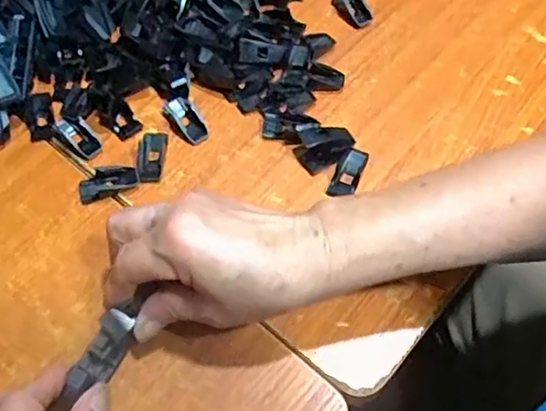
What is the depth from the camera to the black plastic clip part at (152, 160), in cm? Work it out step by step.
Opposite edges: (154, 132), (148, 182)
Actual span across the line of sight: about 3.6 cm
Span in pixels = sqrt((154 - 148)^2 + (182 - 132)^2) = 50 px
Focal length: about 580 px
Depth = focal length * actual span / span in pixels = 580 * 3.6 / 50 = 41.8 cm
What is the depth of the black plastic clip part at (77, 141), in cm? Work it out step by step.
Opposite edges: (59, 120), (97, 154)
Actual span across the line of sight: about 3.8 cm
Span in pixels = sqrt((97 - 59)^2 + (154 - 120)^2) = 51 px
Depth = focal length * actual span / span in pixels = 580 * 3.8 / 51 = 43.2 cm
